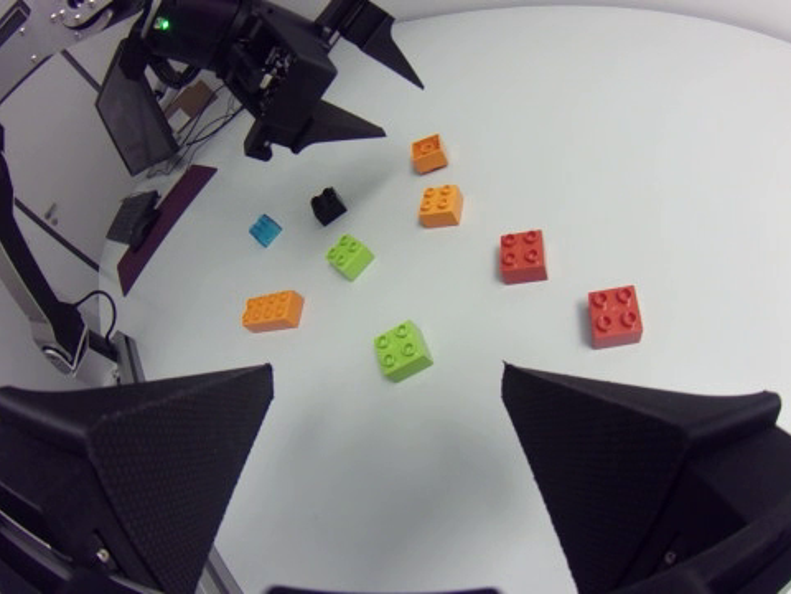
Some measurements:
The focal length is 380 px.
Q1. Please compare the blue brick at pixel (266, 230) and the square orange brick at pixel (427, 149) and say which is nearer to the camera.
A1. The square orange brick.

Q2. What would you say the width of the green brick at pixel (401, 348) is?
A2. 33 mm.

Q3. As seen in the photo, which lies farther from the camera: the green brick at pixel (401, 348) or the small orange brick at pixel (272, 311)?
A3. The small orange brick.

